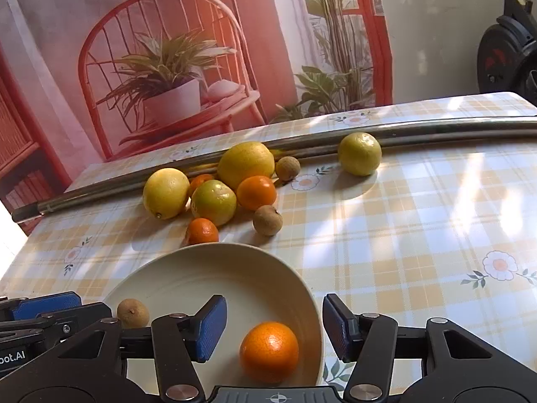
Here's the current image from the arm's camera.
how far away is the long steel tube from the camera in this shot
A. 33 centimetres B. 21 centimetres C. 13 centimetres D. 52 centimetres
A. 33 centimetres
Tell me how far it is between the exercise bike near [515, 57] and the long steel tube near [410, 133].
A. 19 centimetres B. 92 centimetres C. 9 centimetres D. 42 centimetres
B. 92 centimetres
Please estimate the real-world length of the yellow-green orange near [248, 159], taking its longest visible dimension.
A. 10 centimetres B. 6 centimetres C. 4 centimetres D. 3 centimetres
B. 6 centimetres
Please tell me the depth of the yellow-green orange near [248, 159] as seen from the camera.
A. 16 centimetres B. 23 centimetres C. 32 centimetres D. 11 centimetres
C. 32 centimetres
